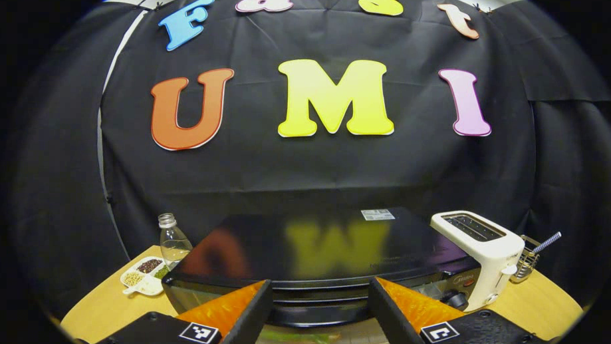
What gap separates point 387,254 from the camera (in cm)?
18.0

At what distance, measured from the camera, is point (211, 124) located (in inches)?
22.60

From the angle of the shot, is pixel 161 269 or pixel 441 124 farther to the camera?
pixel 441 124

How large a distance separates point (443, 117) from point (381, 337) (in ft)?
2.155

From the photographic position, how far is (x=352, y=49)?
0.577 m

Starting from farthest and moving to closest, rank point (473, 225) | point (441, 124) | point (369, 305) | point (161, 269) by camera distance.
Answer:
1. point (441, 124)
2. point (161, 269)
3. point (473, 225)
4. point (369, 305)

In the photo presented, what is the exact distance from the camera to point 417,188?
0.550 meters

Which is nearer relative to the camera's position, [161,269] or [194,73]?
[161,269]

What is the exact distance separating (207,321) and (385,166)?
0.567m

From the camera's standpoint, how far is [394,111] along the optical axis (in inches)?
22.18

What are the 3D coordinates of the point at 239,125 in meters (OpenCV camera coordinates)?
(-0.190, -0.153, 0.575)

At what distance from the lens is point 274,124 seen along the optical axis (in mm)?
575

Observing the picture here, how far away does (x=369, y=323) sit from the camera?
0.128 meters

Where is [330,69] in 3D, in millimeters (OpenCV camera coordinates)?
(69, -358, 578)

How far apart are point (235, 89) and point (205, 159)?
0.251 m

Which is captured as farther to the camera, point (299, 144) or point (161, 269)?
point (299, 144)

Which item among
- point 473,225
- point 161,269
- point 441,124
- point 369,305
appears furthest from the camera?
point 441,124

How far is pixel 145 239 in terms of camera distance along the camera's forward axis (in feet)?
1.939

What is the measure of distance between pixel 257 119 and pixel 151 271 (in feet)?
1.756

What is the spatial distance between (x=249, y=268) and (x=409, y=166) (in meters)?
0.528

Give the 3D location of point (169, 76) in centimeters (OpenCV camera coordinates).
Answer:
(-48.4, -39.7, 56.4)

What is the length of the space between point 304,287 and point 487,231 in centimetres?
31.3

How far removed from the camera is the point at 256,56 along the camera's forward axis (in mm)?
576
